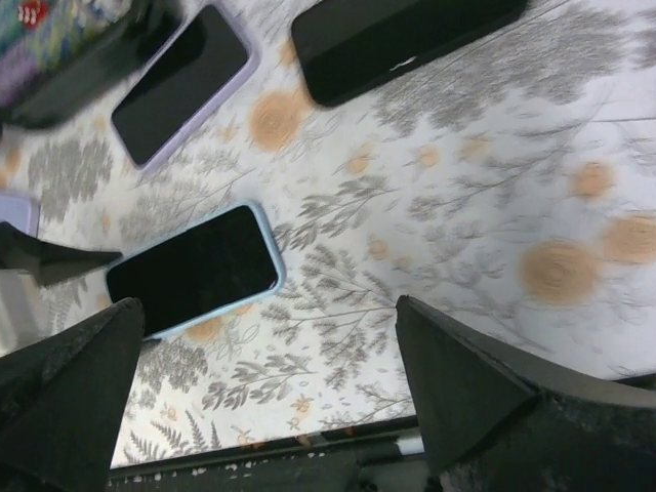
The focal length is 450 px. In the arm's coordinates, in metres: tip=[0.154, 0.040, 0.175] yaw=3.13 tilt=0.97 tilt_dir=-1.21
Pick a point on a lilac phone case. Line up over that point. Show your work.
Lilac phone case: pixel (232, 86)
Going straight down, the gripper lands at: (390, 277)
Gap right in the picture ≈ -0.124 m
Gap up in the picture ≈ 0.151 m
Picture right, in the arm's axes = (cos(yaw), sin(yaw)) = (cos(3.13), sin(3.13)) = (-1.000, 0.012)
Picture up, in the arm's axes = (-sin(yaw), cos(yaw)) = (-0.012, -1.000)
Move = gap right · picture right + gap up · picture up = -0.124 · (-1.000, 0.012) + 0.151 · (-0.012, -1.000) = (0.122, -0.152) m
Goal = tip + move = (0.154, 0.040) + (0.122, -0.152) = (0.276, -0.112) m
Length of the move = √(0.122² + (-0.152)²) = 0.195 m
Lined up before moving (within 0.02 m)? 0.195 ≥ 0.02, so no
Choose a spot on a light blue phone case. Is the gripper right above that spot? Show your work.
Light blue phone case: pixel (252, 205)
Going straight down, the gripper lands at: (390, 277)
Gap right in the picture ≈ -0.097 m
Gap up in the picture ≈ 0.052 m
Picture right, in the arm's axes = (cos(yaw), sin(yaw)) = (cos(3.13), sin(3.13)) = (-1.000, 0.012)
Picture up, in the arm's axes = (-sin(yaw), cos(yaw)) = (-0.012, -1.000)
Move = gap right · picture right + gap up · picture up = -0.097 · (-1.000, 0.012) + 0.052 · (-0.012, -1.000) = (0.096, -0.053) m
Goal = tip + move = (0.154, 0.040) + (0.096, -0.053) = (0.250, -0.013) m
Length of the move = √(0.096² + (-0.053)²) = 0.110 m
Lined up (within 0.02 m)? 0.110 ≥ 0.02, so no
